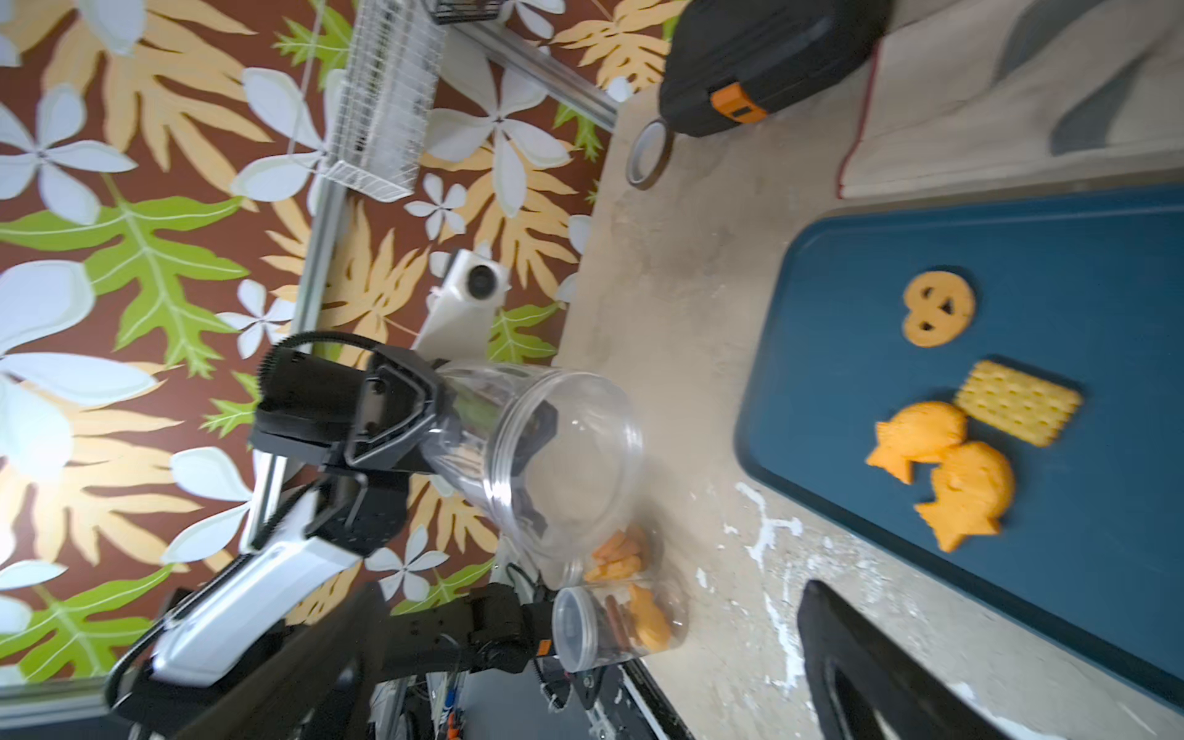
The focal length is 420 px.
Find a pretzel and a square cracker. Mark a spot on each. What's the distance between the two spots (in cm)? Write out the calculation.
Pretzel: at (938, 306), depth ≈ 27.9 cm
Square cracker: at (1019, 402), depth ≈ 23.7 cm
Offset in the image plane ≈ 5.8 cm
Depth offset = 27.9 − 23.7 = 4.2 cm
Total distance = √(offset in the image plane² + depth offset²) = √(5.8² + 4.2²) = 7.2 cm
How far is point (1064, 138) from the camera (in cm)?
23.9
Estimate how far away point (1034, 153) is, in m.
0.249
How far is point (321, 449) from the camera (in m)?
0.303
